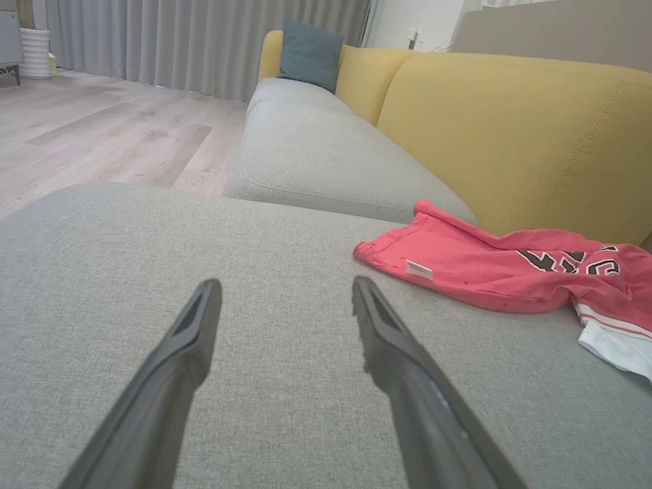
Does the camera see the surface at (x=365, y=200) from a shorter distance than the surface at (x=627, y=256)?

No.

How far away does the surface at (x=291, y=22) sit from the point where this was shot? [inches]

Roughly 98.9 inches.

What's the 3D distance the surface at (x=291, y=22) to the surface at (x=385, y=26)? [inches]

Roughly 30.1 inches.

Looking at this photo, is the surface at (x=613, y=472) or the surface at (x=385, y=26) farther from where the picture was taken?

The surface at (x=385, y=26).

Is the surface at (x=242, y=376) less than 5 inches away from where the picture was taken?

No.

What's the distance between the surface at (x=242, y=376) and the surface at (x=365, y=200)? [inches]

Roughly 20.6 inches.

